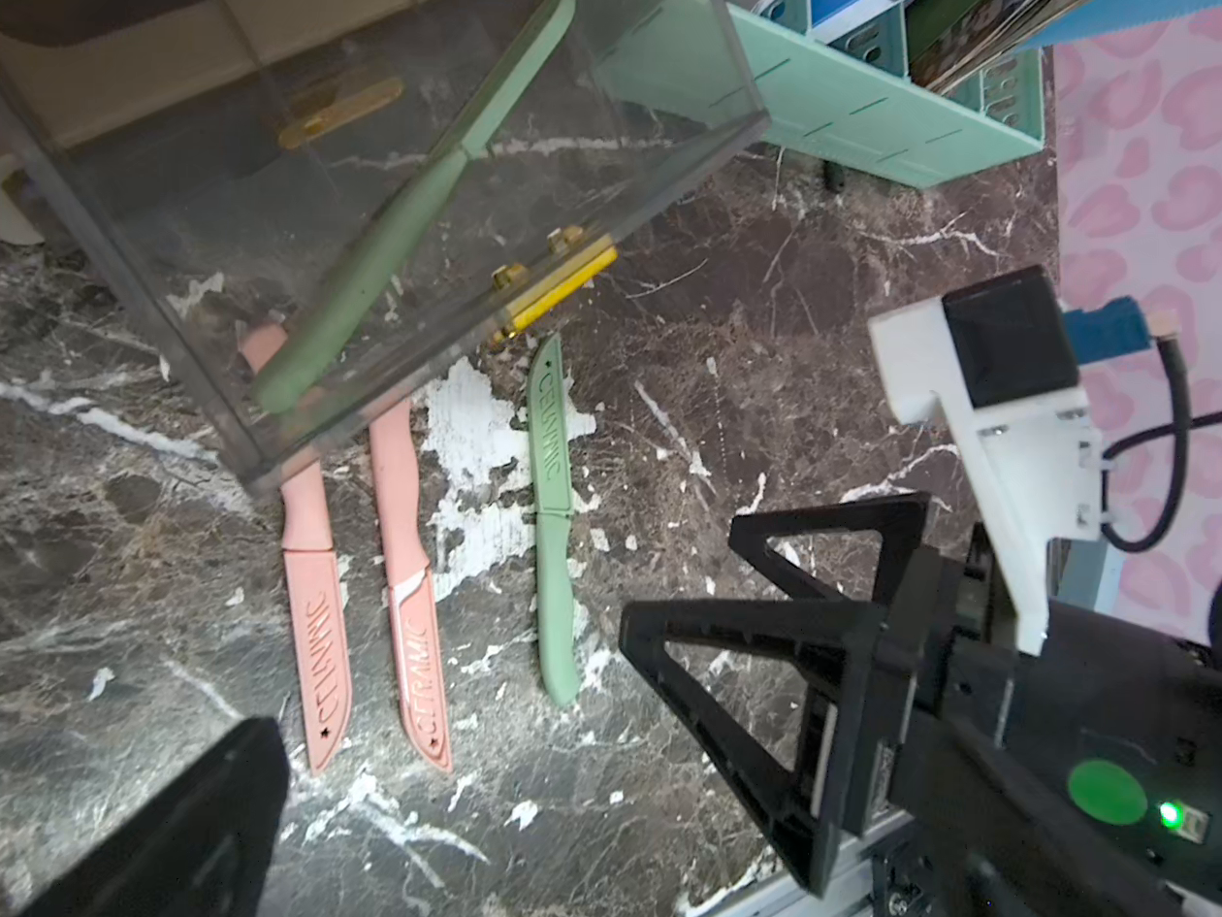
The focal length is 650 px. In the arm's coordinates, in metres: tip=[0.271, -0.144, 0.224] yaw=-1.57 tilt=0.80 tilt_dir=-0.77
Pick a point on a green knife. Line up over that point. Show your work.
Green knife: at (548, 368)
Going straight down, the gripper lands at: (305, 553)
Error right in the picture: about 0.110 m
Error up in the picture: about 0.075 m
Picture right, in the arm's axes = (cos(yaw), sin(yaw)) = (cos(-1.57), sin(-1.57)) = (0.001, -1.000)
Picture up, in the arm's axes = (-sin(yaw), cos(yaw)) = (1.000, 0.001)
Move = error right * picture right + error up * picture up = 0.110 * (0.001, -1.000) + 0.075 * (1.000, 0.001) = (0.075, -0.110) m
Goal = tip + move = (0.271, -0.144) + (0.075, -0.110) = (0.346, -0.254) m
Length of the move = sqrt(0.075^2 + (-0.110)^2) = 0.133 m
Lined up already (within 0.02 m)? 0.133 >= 0.02, so no
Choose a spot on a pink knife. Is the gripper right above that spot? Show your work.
Pink knife: at (315, 598)
Going straight down, the gripper lands at: (305, 553)
Error right in the picture: about 0.004 m
Error up in the picture: about -0.018 m
Picture right, in the arm's axes = (cos(yaw), sin(yaw)) = (cos(-1.57), sin(-1.57)) = (0.001, -1.000)
Picture up, in the arm's axes = (-sin(yaw), cos(yaw)) = (1.000, 0.001)
Move = error right * picture right + error up * picture up = 0.004 * (0.001, -1.000) + (-0.018) * (1.000, 0.001) = (-0.018, -0.004) m
Goal = tip + move = (0.271, -0.144) + (-0.018, -0.004) = (0.253, -0.148) m
Length of the move = sqrt((-0.018)^2 + (-0.004)^2) = 0.018 m
Lined up (within 0.02 m)? 0.018 < 0.02, so yes
